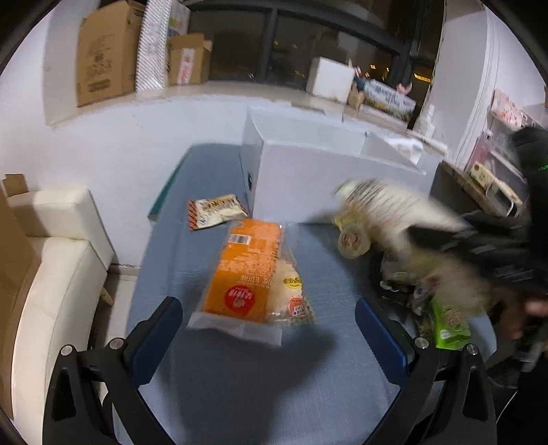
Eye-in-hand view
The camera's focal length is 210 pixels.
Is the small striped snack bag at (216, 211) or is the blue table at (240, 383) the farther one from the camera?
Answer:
The small striped snack bag.
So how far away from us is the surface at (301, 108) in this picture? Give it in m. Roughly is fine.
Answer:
0.44 m.
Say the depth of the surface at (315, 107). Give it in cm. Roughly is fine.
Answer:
45 cm.
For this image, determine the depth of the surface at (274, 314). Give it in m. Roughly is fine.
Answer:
0.18 m.
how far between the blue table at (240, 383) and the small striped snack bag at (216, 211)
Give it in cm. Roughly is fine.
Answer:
21 cm.
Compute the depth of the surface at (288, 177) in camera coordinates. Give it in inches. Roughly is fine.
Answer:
10 in.
